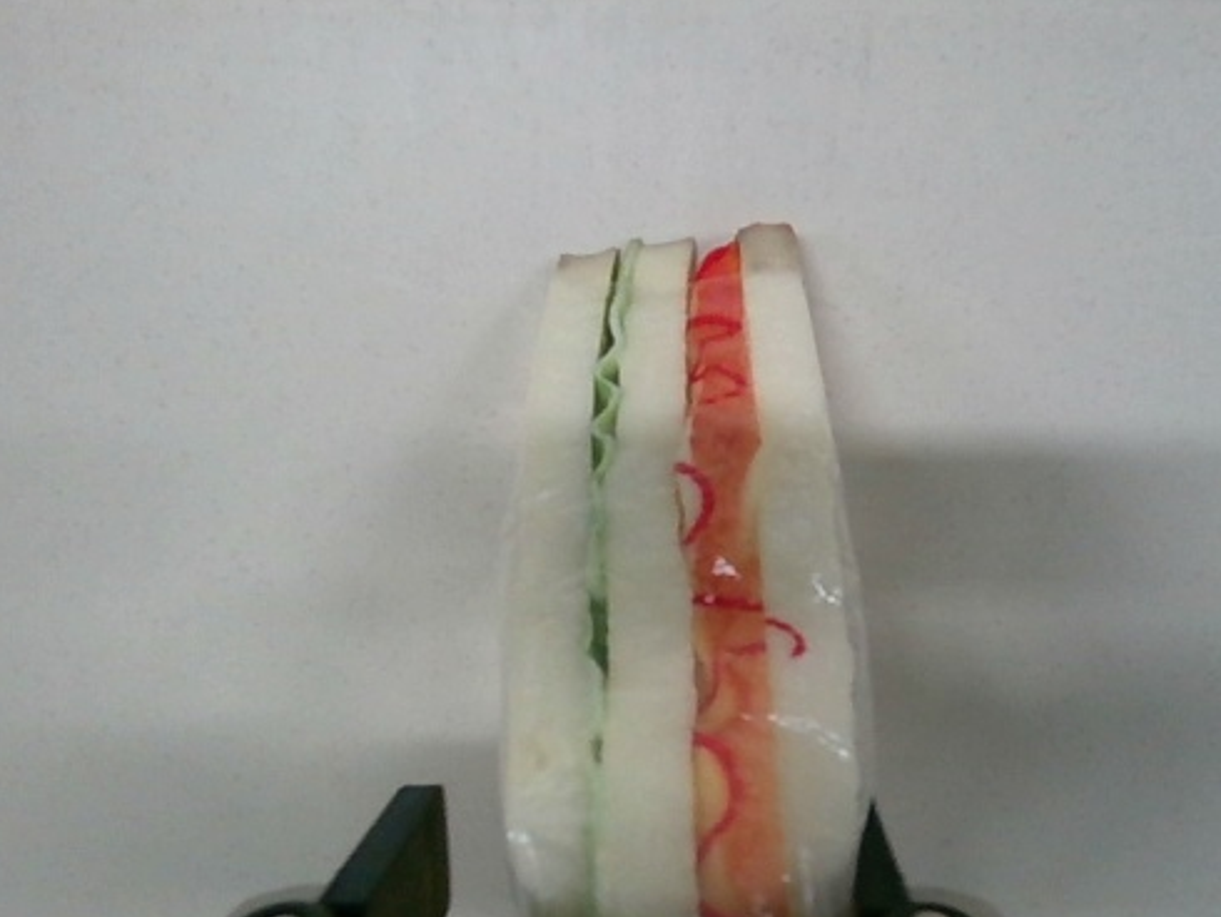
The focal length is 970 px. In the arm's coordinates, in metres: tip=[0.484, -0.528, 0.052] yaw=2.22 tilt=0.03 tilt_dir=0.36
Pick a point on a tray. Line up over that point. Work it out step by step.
Tray: pixel (1140, 190)
Going straight down, the gripper lands at: (640, 825)
Gap right in the image ~ 0.094 m
Gap up in the image ~ 0.108 m
Image right, in the arm's axes = (cos(yaw), sin(yaw)) = (cos(2.22), sin(2.22)) = (-0.605, 0.797)
Image up, in the arm's axes = (-sin(yaw), cos(yaw)) = (-0.797, -0.605)
Move = gap right * image right + gap up * image up = 0.094 * (-0.605, 0.797) + 0.108 * (-0.797, -0.605) = (-0.143, 0.010) m
Goal = tip + move = (0.484, -0.528) + (-0.143, 0.010) = (0.341, -0.518) m
Length of the move = sqrt((-0.143)**2 + 0.010**2) = 0.143 m
Lined up before the move (within 0.02 m)? 0.143 >= 0.02, so no
